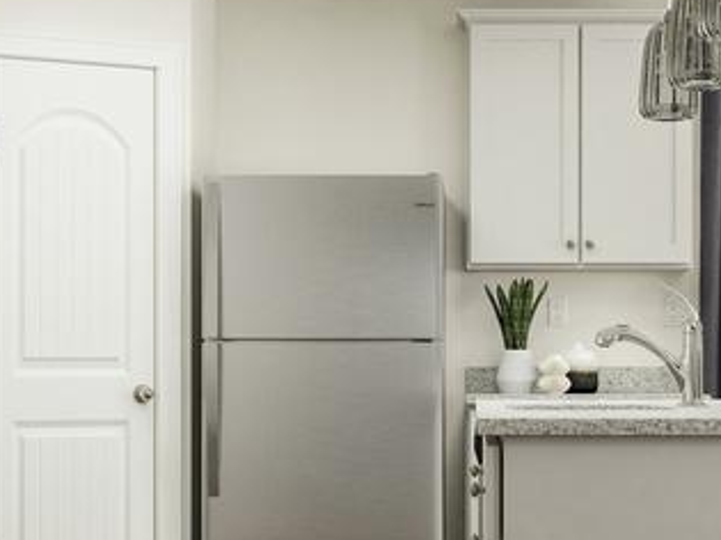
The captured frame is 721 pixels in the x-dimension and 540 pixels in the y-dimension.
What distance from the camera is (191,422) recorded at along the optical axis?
18.8 ft

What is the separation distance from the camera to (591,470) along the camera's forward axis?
2905 millimetres

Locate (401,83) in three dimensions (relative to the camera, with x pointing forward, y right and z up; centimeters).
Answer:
(609, 16, 72)

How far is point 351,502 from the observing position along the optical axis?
5456mm

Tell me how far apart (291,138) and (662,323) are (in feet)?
5.25

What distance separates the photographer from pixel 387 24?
6.11 metres

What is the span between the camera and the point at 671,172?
5.74 m

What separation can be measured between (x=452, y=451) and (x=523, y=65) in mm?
1477

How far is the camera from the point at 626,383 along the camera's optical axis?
5.84 metres

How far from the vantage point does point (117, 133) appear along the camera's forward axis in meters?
5.57

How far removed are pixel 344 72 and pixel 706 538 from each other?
355 cm

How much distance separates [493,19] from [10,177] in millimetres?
1818

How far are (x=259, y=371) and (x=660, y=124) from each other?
5.68ft

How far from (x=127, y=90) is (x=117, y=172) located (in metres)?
0.29

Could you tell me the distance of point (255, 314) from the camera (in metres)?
5.53

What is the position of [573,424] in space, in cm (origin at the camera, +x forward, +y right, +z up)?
(286, 39, -29)

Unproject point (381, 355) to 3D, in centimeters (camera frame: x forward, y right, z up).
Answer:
(547, 7, -30)

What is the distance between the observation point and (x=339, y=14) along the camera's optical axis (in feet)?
20.1
